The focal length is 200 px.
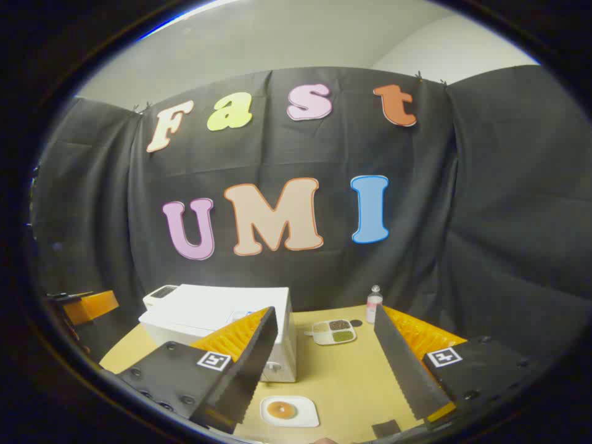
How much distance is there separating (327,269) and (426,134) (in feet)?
2.72

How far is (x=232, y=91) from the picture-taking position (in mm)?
686

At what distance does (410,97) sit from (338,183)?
657mm

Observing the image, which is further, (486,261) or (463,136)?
(463,136)

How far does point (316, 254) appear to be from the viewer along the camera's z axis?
74.9 centimetres

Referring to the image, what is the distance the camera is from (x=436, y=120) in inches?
25.49

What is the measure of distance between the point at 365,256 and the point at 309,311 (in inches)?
14.67

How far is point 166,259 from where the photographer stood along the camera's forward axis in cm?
74.2

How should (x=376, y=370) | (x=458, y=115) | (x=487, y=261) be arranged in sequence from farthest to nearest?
(x=458, y=115)
(x=487, y=261)
(x=376, y=370)

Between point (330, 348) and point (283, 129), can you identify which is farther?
point (283, 129)

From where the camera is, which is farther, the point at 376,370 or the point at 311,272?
the point at 311,272

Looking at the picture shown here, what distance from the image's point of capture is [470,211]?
580 millimetres

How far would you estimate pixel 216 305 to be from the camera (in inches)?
19.02

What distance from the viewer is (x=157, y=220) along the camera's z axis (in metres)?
0.72

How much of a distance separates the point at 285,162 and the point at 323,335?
0.74 m

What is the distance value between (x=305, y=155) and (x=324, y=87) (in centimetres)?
40.4

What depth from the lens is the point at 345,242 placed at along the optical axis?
74.3 centimetres

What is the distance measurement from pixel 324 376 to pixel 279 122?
101.9cm

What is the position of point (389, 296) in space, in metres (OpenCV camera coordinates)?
(0.418, 0.388, 0.767)

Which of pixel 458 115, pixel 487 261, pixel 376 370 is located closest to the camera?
pixel 376 370

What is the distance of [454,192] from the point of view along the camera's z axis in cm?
68.3

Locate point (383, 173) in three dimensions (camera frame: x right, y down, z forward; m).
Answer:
(0.341, -0.223, 0.706)

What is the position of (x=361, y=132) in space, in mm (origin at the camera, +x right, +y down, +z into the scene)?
(249, -413, 690)
